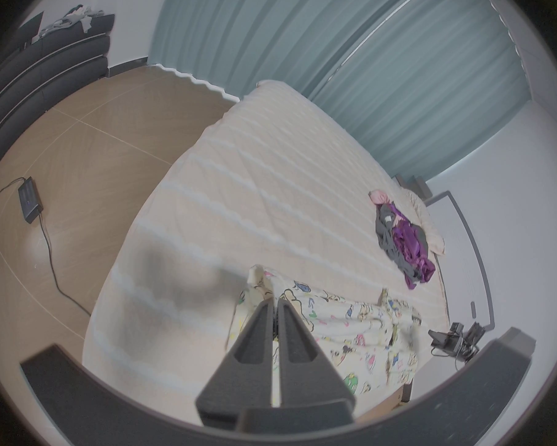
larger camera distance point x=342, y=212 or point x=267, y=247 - Point x=342, y=212
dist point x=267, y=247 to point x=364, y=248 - 31.2 centimeters
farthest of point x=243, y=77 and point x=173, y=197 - Point x=243, y=77
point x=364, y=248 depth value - 41.6 centimeters
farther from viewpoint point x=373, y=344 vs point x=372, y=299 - Point x=372, y=299
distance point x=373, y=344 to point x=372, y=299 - 10.8 centimeters
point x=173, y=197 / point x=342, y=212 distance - 39.9 centimeters
